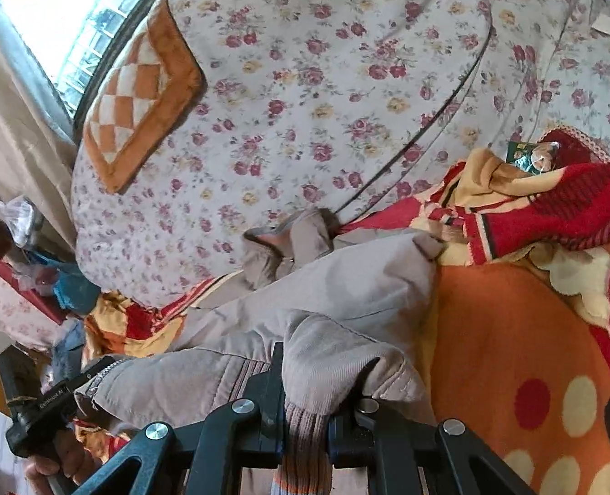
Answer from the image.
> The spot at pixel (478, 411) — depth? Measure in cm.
Maybe 14.1 cm.
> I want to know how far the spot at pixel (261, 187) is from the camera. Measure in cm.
The camera is 42.5 cm from the spot at pixel (261, 187).
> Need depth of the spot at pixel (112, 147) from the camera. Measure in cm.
The depth is 49.3 cm.
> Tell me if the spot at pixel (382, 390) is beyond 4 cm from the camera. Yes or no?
Yes
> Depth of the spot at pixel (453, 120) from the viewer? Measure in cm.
28.6 cm or so.
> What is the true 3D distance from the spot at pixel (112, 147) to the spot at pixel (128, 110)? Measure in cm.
Best guess: 11.0 cm.
